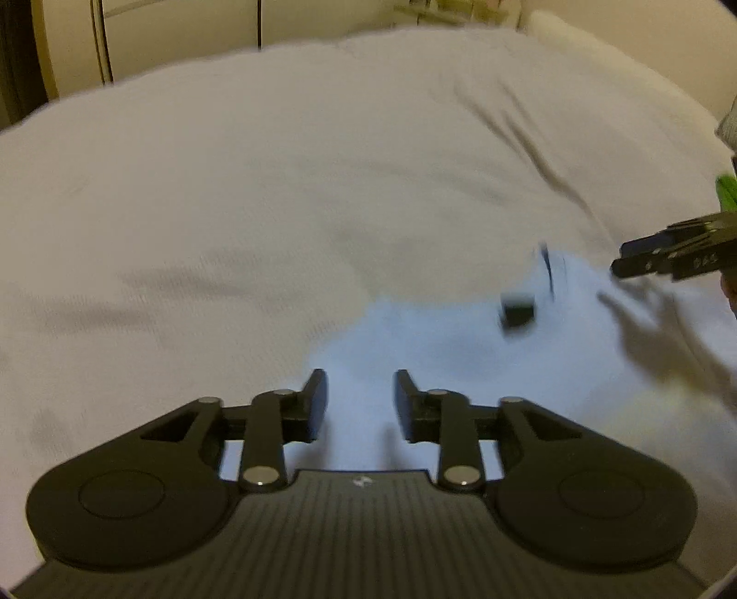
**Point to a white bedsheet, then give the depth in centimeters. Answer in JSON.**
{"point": [276, 207], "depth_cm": 29.7}

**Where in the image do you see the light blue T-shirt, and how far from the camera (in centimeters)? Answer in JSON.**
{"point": [438, 341], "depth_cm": 22.1}

